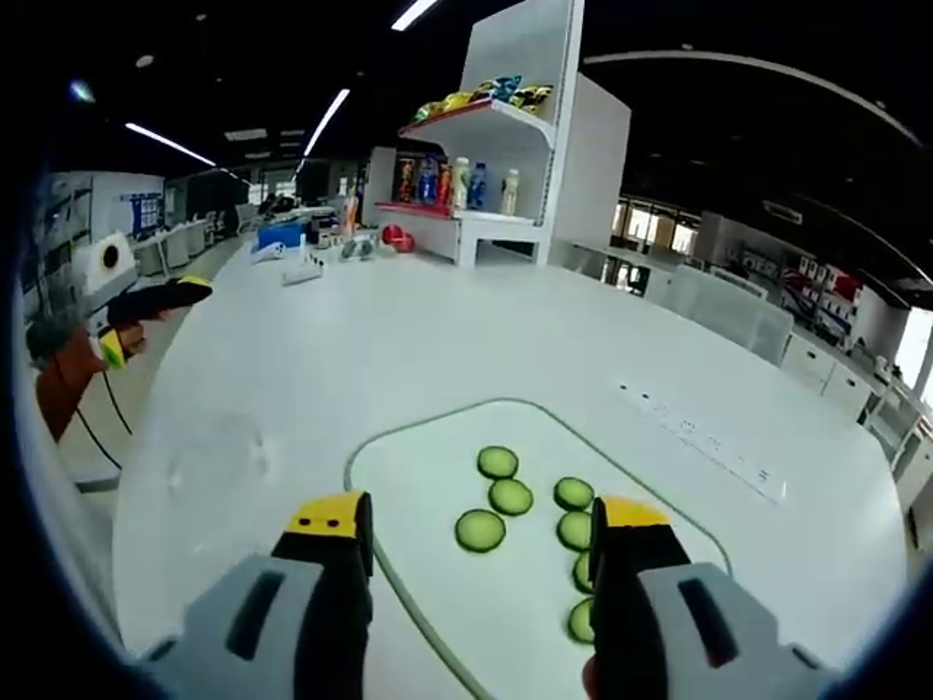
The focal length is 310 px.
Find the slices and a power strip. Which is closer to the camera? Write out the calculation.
Slices: at (496, 463), depth: about 23.0 cm
Power strip: at (700, 433), depth: about 29.9 cm
Comparison: 23.0 < 29.9
Answer: slices
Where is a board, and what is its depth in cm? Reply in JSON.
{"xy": [423, 481], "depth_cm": 20.9}
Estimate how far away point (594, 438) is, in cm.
28.3
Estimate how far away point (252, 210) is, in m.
4.478
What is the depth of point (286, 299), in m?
0.506
